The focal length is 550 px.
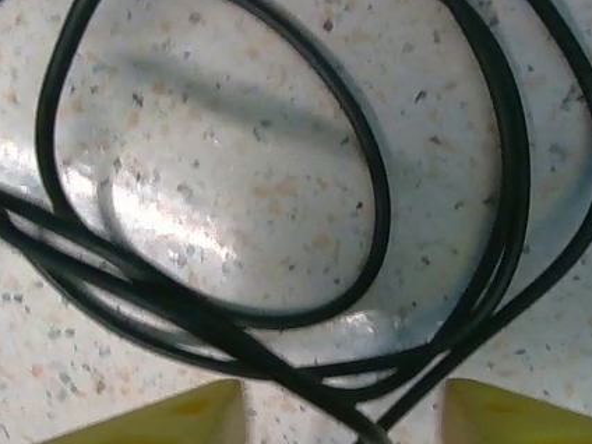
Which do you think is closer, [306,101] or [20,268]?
[306,101]

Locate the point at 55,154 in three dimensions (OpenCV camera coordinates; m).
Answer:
(-0.050, -0.014, 0.117)

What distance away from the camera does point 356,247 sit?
114 mm

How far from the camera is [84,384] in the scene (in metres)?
0.133

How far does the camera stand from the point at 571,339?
4.46 inches

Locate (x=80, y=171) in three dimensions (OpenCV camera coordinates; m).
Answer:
(-0.045, -0.011, 0.117)

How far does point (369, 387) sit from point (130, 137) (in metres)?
0.074

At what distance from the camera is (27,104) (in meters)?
0.114

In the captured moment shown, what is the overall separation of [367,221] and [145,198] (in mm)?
47

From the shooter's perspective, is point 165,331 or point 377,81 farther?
point 165,331

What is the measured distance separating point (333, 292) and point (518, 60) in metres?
0.059

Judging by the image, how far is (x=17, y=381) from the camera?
136 mm

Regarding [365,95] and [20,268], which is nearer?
[365,95]

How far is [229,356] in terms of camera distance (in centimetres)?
11.3

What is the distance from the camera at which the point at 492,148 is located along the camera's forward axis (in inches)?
4.08

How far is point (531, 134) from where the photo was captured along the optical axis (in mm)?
102

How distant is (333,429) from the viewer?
0.128 meters

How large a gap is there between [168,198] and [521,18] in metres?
0.078

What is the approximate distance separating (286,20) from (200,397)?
0.222ft

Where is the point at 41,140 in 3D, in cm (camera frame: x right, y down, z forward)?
(-5.2, -1.7, 11.4)

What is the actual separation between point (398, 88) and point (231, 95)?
33 millimetres
